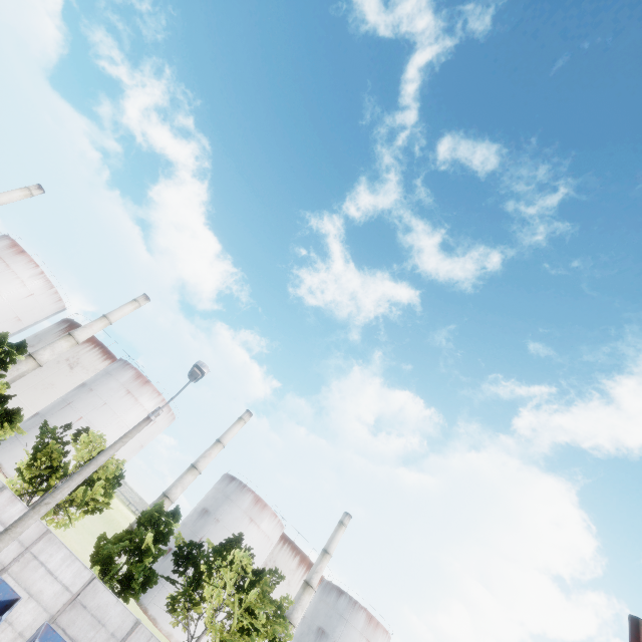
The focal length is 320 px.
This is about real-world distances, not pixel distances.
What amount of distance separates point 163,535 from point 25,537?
26.1 feet

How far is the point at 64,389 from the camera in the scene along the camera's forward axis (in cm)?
7138

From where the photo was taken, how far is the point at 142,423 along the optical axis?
34.1 feet

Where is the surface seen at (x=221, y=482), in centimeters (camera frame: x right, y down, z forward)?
(-1566, 2527, 5038)

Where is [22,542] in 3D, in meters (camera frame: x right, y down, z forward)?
(-13.68, 10.14, 14.72)

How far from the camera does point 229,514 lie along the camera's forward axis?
149 feet

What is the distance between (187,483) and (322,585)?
30043 mm

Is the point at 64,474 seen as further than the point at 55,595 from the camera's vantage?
Yes

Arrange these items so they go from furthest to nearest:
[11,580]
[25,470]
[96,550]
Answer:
[96,550] → [25,470] → [11,580]

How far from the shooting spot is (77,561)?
1534 centimetres

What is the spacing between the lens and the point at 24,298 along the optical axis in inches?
1769

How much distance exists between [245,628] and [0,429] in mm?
18912

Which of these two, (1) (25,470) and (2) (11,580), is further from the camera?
(1) (25,470)

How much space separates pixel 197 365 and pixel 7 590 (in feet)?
40.5

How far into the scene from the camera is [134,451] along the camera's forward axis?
151 feet

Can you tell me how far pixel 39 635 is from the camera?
11.3m

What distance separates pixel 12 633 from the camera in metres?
13.6

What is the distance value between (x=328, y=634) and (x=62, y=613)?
47858 millimetres

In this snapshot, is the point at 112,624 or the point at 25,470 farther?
the point at 25,470

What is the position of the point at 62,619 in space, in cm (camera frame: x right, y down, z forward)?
(-1154, 1333, 1434)

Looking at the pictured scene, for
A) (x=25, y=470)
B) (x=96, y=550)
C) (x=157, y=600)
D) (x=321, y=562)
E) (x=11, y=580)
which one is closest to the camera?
(x=11, y=580)

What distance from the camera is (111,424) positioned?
139ft

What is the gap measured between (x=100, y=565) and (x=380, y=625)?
161 feet
